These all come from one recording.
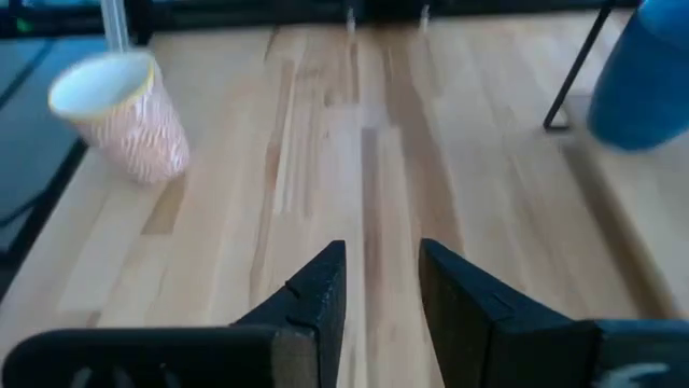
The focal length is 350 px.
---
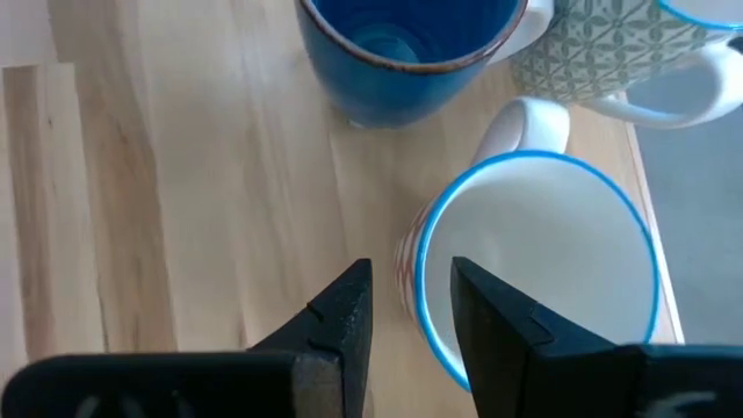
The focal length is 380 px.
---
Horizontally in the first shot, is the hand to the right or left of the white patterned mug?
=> right
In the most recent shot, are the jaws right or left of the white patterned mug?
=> left
